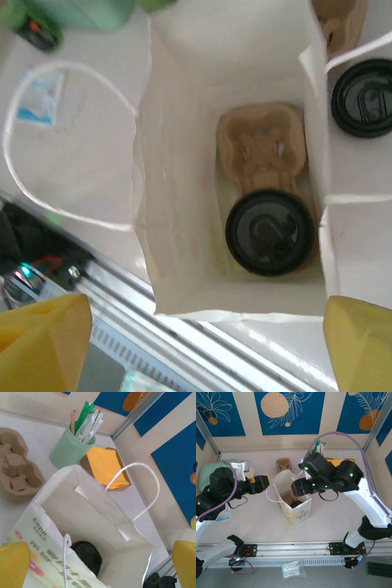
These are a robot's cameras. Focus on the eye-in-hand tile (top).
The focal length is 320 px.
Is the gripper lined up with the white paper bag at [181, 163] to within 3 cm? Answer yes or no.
no

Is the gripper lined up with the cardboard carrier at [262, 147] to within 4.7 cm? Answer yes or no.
no

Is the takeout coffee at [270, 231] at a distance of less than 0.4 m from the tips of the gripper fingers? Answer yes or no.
yes

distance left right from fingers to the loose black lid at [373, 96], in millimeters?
205 mm right

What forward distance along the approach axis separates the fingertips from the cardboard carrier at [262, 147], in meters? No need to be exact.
0.36 m

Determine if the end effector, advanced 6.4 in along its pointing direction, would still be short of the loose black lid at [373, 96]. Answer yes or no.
yes

